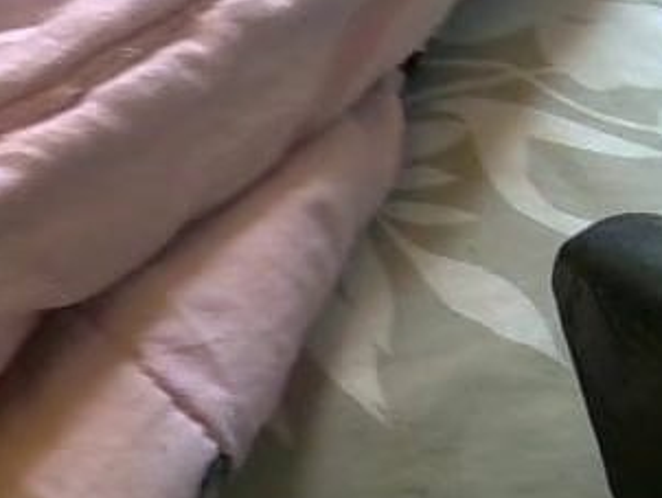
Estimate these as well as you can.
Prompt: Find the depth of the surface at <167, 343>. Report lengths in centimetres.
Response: 17.3 cm.

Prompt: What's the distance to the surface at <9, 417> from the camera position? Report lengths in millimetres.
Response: 162 mm.

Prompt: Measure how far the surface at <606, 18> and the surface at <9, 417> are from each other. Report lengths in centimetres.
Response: 21.3 cm.

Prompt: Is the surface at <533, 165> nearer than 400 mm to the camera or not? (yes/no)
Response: Yes.

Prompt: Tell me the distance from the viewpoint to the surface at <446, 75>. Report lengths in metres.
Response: 0.264 m.

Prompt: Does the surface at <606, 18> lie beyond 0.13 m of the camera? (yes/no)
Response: Yes.

